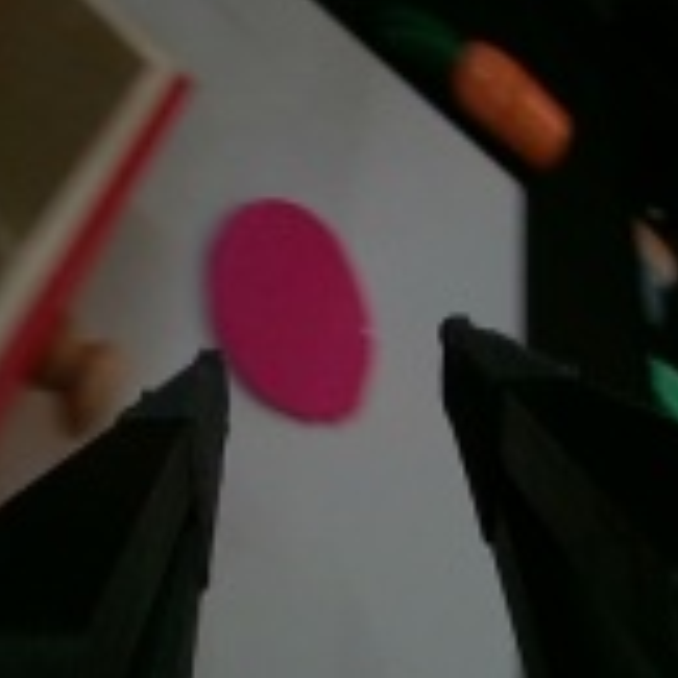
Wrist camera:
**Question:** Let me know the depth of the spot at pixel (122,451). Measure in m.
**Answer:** 0.106 meters

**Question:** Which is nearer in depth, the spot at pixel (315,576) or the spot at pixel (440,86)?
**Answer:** The spot at pixel (315,576)

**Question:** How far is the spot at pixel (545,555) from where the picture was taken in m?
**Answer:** 0.120 meters

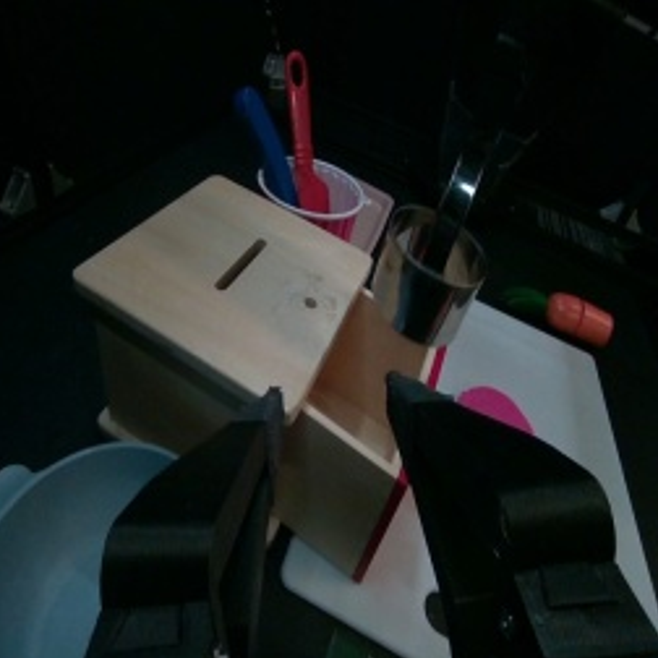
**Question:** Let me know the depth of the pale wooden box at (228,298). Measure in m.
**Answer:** 0.250 meters

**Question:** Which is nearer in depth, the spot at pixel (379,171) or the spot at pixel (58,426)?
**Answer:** The spot at pixel (58,426)

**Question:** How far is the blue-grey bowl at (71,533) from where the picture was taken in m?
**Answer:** 0.235 meters

